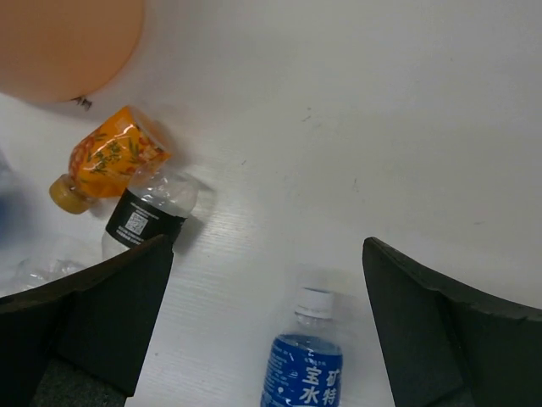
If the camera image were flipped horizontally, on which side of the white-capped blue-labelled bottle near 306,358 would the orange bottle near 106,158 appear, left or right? right
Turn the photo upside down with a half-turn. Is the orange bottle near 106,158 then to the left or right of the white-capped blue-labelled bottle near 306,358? right
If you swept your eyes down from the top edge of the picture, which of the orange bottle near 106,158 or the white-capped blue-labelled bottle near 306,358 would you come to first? the orange bottle
